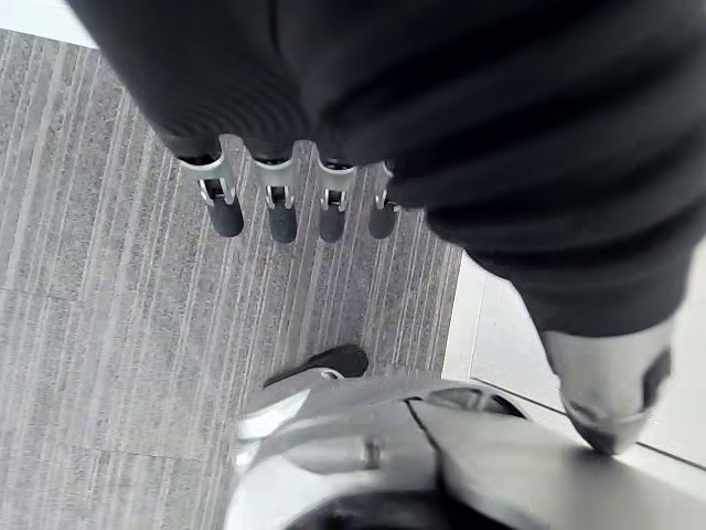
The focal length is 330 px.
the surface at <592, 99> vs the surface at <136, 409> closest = surface at <592, 99>
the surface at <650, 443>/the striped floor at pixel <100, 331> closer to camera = surface at <650, 443>
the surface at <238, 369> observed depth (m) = 0.56
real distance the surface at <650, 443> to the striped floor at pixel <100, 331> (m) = 0.68
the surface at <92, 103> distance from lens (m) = 0.53
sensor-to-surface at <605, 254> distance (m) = 0.07
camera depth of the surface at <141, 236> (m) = 0.54
